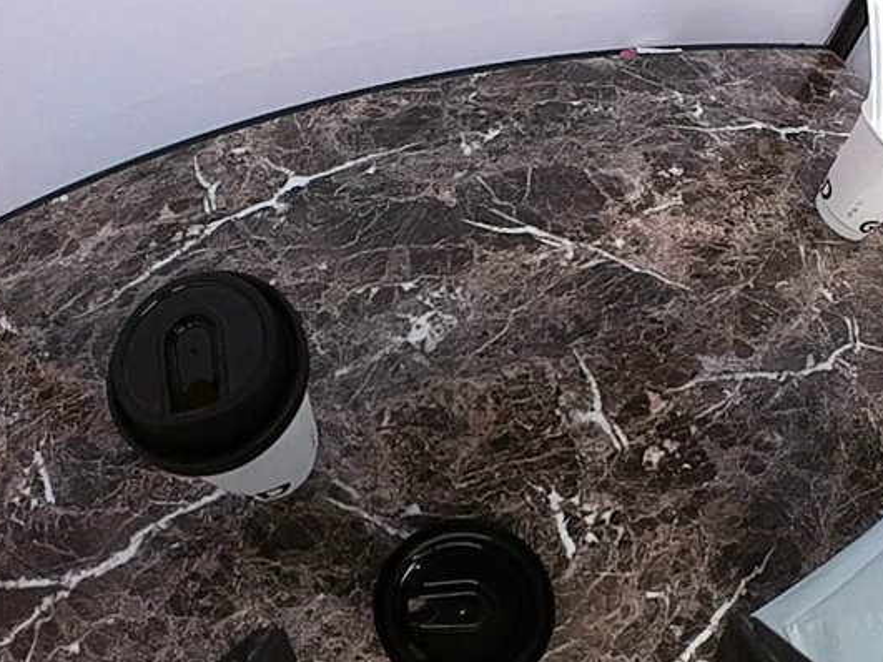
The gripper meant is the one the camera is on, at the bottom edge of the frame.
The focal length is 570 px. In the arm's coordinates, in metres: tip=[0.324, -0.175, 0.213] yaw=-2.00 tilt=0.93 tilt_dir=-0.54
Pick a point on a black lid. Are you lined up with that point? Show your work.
Black lid: pixel (466, 612)
Going straight down, the gripper lands at: (451, 653)
Gap right in the image ≈ 0.007 m
Gap up in the image ≈ 0.022 m
Image right, in the arm's axes = (cos(yaw), sin(yaw)) = (cos(-2.00), sin(-2.00)) = (-0.416, -0.909)
Image up, in the arm's axes = (-sin(yaw), cos(yaw)) = (0.909, -0.416)
Move = gap right * image right + gap up * image up = 0.007 * (-0.416, -0.909) + 0.022 * (0.909, -0.416) = (0.017, -0.016) m
Target = tip + move = (0.324, -0.175) + (0.017, -0.016) = (0.341, -0.191) m
Distance to move = sqrt(0.017^2 + (-0.016)^2) = 0.023 m
Lined up (within 0.02 m)? 0.023 >= 0.02, so no
